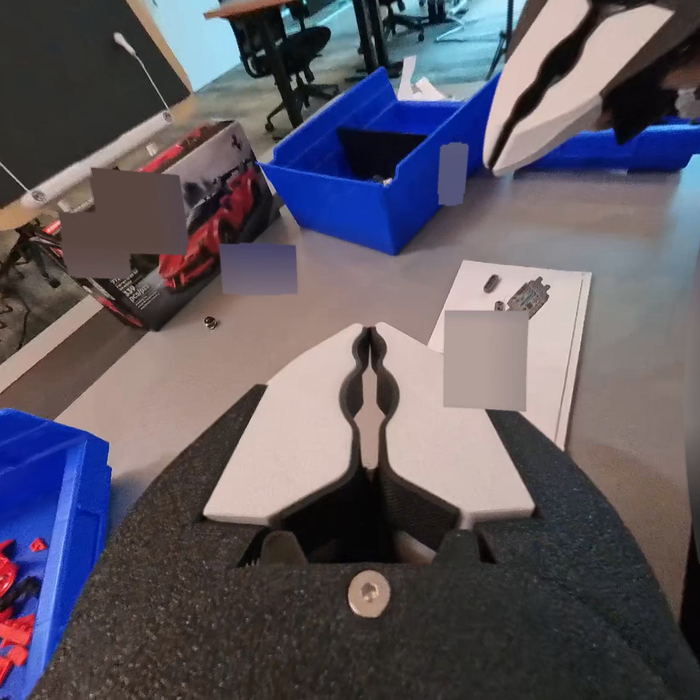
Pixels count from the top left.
I want to know how far the surface at 140,54 is from the camera. Answer in metres.
approx. 0.472 meters
Say the depth of the surface at 33,261. Answer in metres.
approx. 2.413 meters
How far is it from the surface at 589,351 over to the surface at 396,294? Answer in metres.
approx. 0.196 meters
What's the camera's distance to the surface at 396,294? Answer in metres.
approx. 0.392 meters
From this vantage point, how far off is the surface at 149,90? Answer in metres.
approx. 0.481 meters
Give the depth of the surface at 37,128 relative to the camera. Answer in metres.
approx. 0.414 meters
How far do you reckon the surface at 140,54 is from the surface at 33,261? Answer in metres.
approx. 2.630 meters
